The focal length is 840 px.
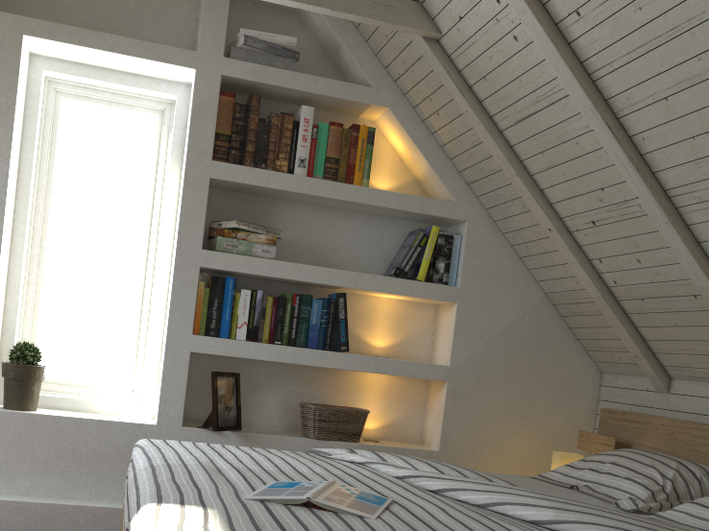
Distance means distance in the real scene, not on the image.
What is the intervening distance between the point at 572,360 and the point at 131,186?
196cm

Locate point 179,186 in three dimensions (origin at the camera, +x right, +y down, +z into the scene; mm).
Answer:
(-690, -304, 3397)

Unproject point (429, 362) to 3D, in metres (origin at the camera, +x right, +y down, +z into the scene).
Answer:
(0.32, 0.42, 3.61)

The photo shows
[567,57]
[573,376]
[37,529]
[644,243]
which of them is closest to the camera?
[567,57]

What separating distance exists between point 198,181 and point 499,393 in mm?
1463

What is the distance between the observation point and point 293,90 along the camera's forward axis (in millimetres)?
3360

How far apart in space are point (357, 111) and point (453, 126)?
17.9 inches

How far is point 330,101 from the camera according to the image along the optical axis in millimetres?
3435

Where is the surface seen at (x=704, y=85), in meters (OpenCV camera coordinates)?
(0.83, -0.42, 2.10)

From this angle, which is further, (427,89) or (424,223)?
(424,223)

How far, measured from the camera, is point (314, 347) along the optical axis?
3.31 m

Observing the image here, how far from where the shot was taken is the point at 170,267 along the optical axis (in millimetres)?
3361

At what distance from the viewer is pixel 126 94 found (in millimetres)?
3459

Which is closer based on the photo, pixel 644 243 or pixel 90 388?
pixel 644 243

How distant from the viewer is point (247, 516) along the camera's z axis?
1575mm

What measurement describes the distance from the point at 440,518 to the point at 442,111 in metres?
1.89

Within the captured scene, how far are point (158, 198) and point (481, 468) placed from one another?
171cm

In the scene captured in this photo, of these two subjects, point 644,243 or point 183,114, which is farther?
point 183,114

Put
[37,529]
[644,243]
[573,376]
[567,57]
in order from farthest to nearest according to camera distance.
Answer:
1. [573,376]
2. [37,529]
3. [644,243]
4. [567,57]

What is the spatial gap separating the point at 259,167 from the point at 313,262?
1.49 ft

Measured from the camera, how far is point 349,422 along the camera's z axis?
10.8 feet

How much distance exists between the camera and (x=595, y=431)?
3.55 m

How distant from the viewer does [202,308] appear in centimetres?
322
